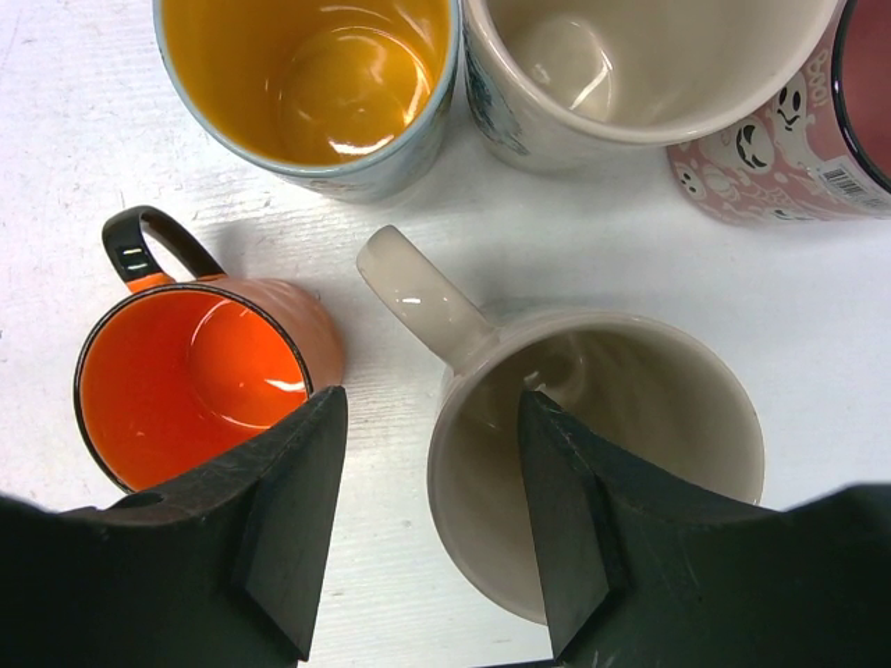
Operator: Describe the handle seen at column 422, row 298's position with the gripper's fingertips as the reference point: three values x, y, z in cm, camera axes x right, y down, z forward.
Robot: -0.3, -2.8, 0.9
